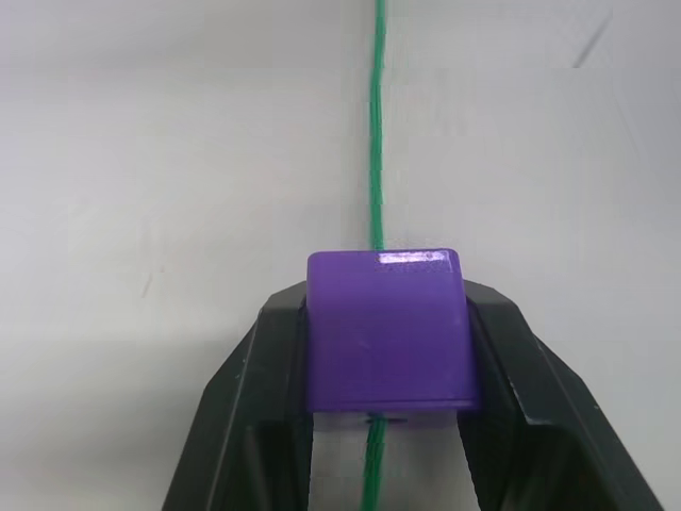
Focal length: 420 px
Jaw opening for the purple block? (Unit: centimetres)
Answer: 3 centimetres.
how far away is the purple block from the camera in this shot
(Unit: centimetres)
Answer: 7 centimetres.
